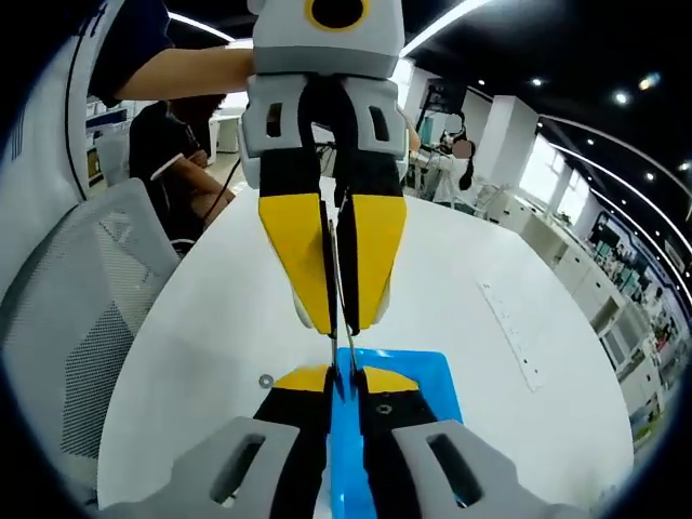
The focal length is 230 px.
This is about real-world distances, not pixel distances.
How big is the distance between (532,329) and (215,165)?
3.590 m

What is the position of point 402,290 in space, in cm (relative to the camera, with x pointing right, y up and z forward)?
(9.2, -4.3, 37.5)

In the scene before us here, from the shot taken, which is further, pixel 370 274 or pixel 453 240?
pixel 453 240

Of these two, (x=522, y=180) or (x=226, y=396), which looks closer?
(x=226, y=396)

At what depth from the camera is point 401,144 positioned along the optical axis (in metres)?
0.090

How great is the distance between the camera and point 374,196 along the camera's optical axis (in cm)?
8.2

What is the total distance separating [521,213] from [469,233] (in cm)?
263.4

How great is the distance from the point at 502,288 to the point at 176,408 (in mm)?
639

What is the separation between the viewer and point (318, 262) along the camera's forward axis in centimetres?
7.4

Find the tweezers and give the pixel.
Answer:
[353, 353]

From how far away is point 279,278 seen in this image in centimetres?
33.1

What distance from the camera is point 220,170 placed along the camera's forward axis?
8.351 feet

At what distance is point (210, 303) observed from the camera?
0.260 m

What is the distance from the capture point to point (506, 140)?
279.8 cm

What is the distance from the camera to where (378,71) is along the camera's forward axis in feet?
0.299

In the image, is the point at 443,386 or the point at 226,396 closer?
the point at 226,396

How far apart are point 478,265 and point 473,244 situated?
119 mm

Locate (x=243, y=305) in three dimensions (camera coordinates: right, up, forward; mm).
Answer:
(-136, -53, 275)
